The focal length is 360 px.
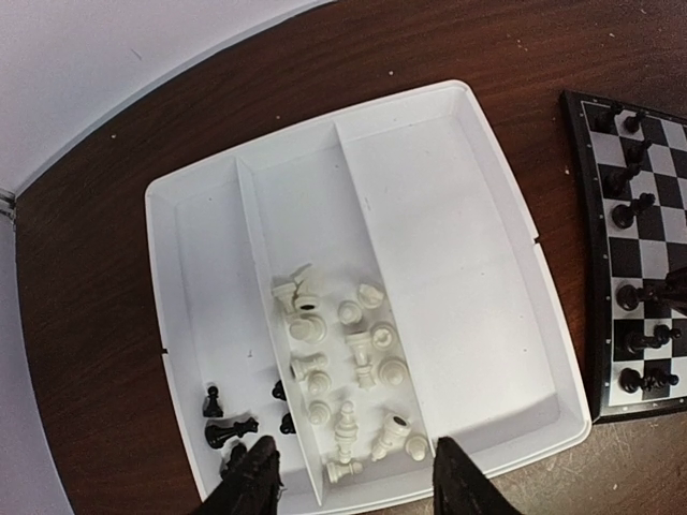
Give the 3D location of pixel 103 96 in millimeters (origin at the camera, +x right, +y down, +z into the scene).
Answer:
(-305, -210, 335)

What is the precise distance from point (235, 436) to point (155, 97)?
1.175 feet

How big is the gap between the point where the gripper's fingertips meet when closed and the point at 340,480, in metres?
0.161

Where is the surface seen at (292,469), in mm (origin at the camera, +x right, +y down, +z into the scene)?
(-45, 149, 237)

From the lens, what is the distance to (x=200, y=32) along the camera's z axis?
1.078 feet

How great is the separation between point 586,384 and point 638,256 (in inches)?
4.24

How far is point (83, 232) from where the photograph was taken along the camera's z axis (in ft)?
1.016

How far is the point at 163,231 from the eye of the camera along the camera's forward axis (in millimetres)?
265

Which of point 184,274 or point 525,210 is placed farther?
point 184,274

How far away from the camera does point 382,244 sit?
0.864 feet

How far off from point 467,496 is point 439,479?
23 millimetres

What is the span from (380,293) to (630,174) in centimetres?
21.9

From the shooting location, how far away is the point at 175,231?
284mm

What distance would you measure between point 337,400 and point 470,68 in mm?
310

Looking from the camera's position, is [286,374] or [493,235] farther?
[493,235]

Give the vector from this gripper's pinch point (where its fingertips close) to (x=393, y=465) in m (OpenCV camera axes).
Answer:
(0.027, 0.086, 0.134)

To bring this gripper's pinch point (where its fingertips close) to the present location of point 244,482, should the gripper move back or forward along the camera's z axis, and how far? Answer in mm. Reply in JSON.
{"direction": "back", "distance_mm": 25}

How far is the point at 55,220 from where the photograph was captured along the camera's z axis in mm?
321

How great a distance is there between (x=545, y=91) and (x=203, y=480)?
1.409 feet

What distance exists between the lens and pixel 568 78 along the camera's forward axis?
0.911 feet

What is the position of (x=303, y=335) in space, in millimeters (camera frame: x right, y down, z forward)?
(-35, 47, 249)

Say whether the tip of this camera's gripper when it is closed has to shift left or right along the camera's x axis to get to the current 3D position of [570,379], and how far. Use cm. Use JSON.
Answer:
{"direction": "right", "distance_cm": 13.9}

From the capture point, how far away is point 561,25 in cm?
29.3

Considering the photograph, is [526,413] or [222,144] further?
[222,144]

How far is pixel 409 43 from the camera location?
0.305 m
